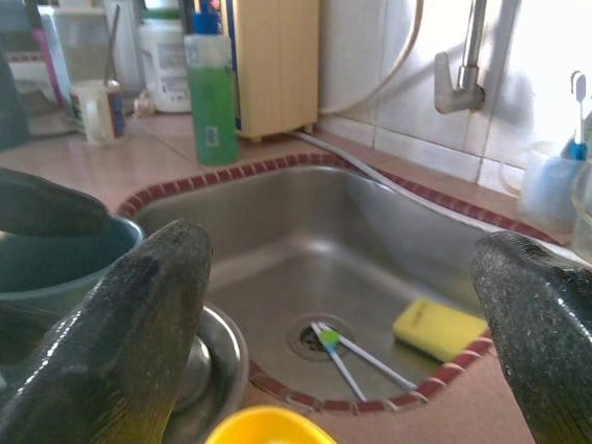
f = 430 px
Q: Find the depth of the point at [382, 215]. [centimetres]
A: 57.6
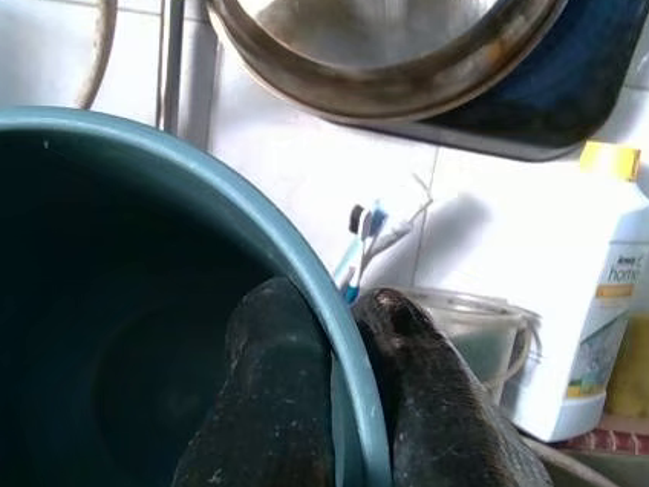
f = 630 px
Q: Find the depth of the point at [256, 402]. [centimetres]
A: 6.1
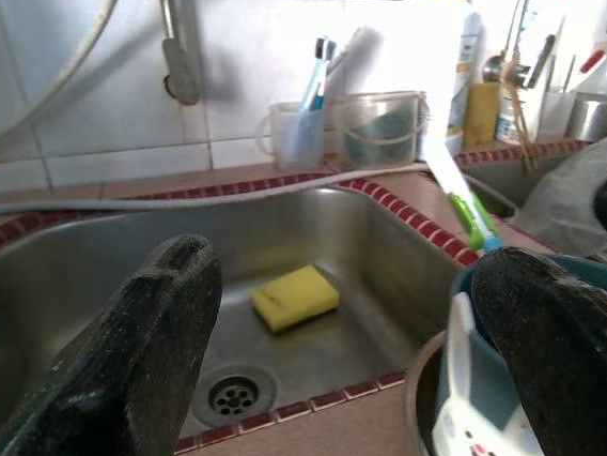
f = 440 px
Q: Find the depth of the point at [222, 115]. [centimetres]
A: 54.6
